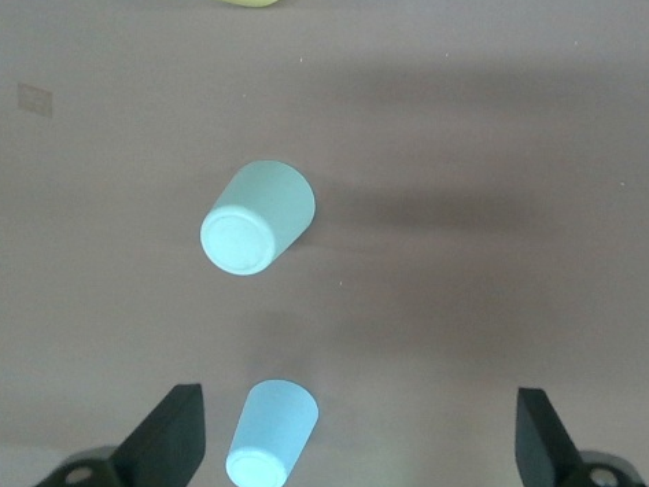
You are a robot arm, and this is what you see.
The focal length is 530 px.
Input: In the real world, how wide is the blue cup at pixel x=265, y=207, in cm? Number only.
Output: 6.3
